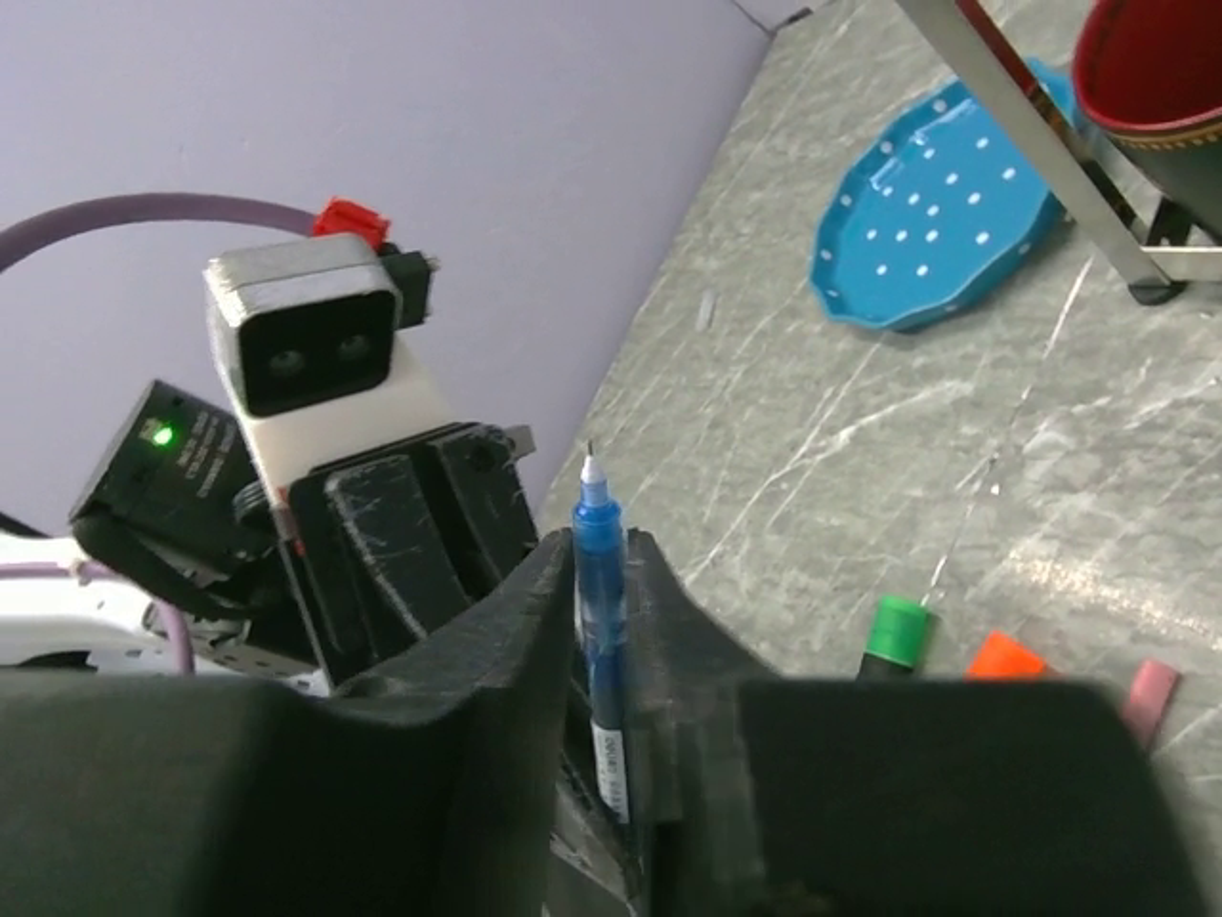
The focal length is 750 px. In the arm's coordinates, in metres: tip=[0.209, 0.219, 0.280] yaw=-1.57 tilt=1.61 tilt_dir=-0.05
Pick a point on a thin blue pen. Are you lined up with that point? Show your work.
Thin blue pen: pixel (596, 514)
Spot straight below the gripper: (1214, 820)
Error right in the image ≈ 0.014 m (measured parallel to the ground, though from here the point appears left of the landing spot)
Error up in the image ≈ -0.006 m (measured parallel to the ground, though from here the point appears above the landing spot)
Image right, in the arm's axes = (cos(yaw), sin(yaw)) = (cos(-1.57), sin(-1.57)) = (0.001, -1.000)
Image up, in the arm's axes = (-sin(yaw), cos(yaw)) = (1.000, 0.001)
Move = error right × image right + error up × image up = 0.014 × (0.001, -1.000) + (-0.006) × (1.000, 0.001) = (-0.006, -0.014) m
New position = tip + move = (0.209, 0.219) + (-0.006, -0.014) = (0.203, 0.205) m
Length of the move = √((-0.006)² + (-0.014)²) = 0.015 m
Lined up (within 0.02 m)? 0.015 < 0.02, so yes
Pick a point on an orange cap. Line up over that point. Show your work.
Orange cap: pixel (1003, 658)
Spot straight below the gripper: (1214, 820)
Error right in the image ≈ -0.043 m
Error up in the image ≈ 0.075 m
Image right, in the arm's axes = (cos(yaw), sin(yaw)) = (cos(-1.57), sin(-1.57)) = (0.001, -1.000)
Image up, in the arm's axes = (-sin(yaw), cos(yaw)) = (1.000, 0.001)
Move = error right × image right + error up × image up = -0.043 × (0.001, -1.000) + 0.075 × (1.000, 0.001) = (0.075, 0.043) m
New position = tip + move = (0.209, 0.219) + (0.075, 0.043) = (0.284, 0.262) m
Length of the move = √(0.075² + 0.043²) = 0.086 m
Lined up before moving (within 0.02 m)? 0.086 ≥ 0.02, so no
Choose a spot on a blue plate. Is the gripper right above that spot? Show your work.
Blue plate: pixel (940, 211)
Spot straight below the gripper: (1214, 820)
Error right in the image ≈ 0.023 m (measured parallel to the ground, though from here the point appears left of the landing spot)
Error up in the image ≈ 0.371 m
Image right, in the arm's axes = (cos(yaw), sin(yaw)) = (cos(-1.57), sin(-1.57)) = (0.001, -1.000)
Image up, in the arm's axes = (-sin(yaw), cos(yaw)) = (1.000, 0.001)
Move = error right × image right + error up × image up = 0.023 × (0.001, -1.000) + 0.371 × (1.000, 0.001) = (0.371, -0.023) m
New position = tip + move = (0.209, 0.219) + (0.371, -0.023) = (0.580, 0.196) m
Length of the move = √(0.371² + (-0.023)²) = 0.372 m
Lined up (within 0.02 m)? 0.372 ≥ 0.02, so no
